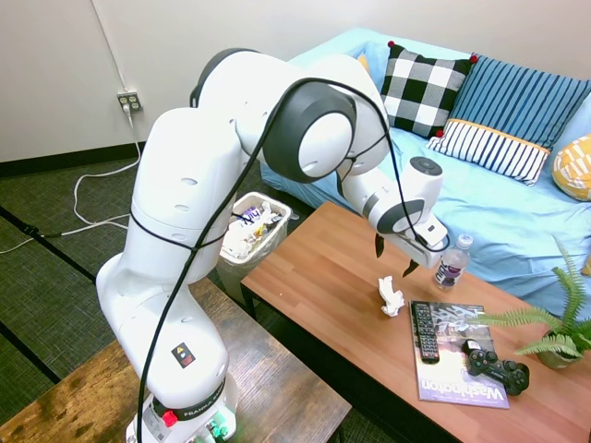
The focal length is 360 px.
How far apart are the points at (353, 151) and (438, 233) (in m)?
0.38
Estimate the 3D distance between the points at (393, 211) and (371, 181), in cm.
8.1
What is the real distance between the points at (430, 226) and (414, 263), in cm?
12.4
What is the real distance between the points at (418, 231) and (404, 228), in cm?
7.6
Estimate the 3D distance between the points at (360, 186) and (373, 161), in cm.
20.9
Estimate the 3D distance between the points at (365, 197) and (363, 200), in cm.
0.8
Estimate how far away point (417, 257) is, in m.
0.84
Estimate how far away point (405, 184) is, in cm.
69.4
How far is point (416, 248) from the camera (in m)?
0.83
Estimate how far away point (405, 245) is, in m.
0.85
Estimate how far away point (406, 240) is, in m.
0.85
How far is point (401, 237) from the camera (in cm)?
85.6
